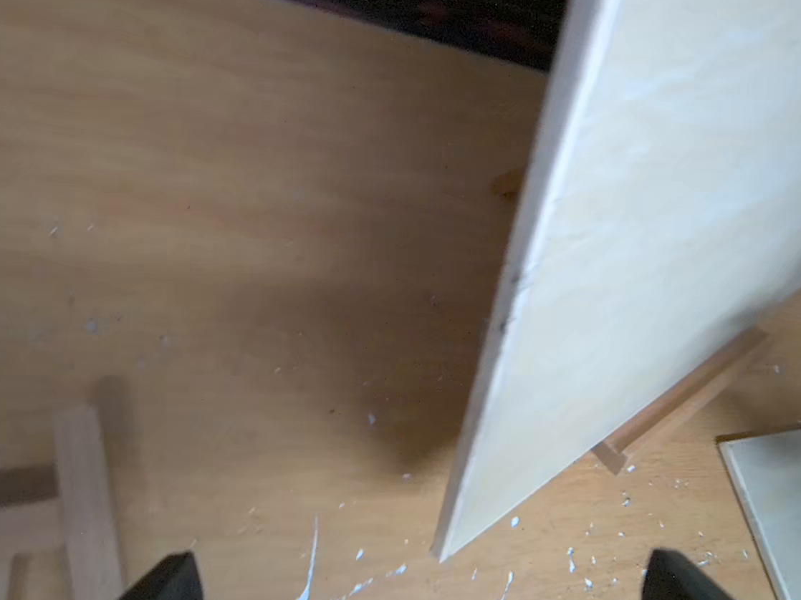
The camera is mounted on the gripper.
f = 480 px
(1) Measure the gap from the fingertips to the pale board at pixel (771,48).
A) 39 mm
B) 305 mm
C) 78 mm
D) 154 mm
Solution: D)
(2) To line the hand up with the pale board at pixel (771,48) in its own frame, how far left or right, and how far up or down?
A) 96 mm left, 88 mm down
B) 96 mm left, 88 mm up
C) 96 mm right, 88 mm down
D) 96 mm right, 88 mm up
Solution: D)
